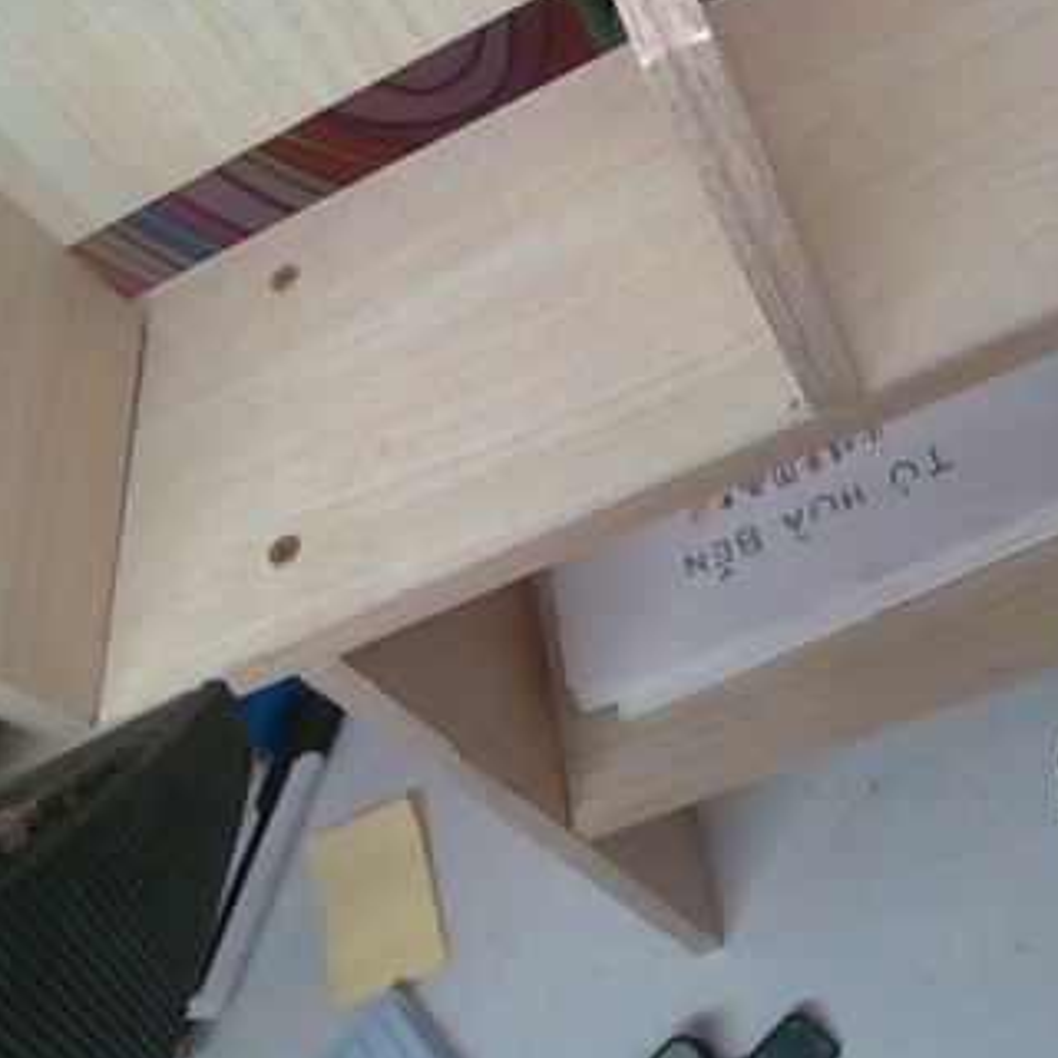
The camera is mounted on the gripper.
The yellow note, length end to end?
Around 7.4 cm long.
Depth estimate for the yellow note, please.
Somewhere near 55.3 cm.
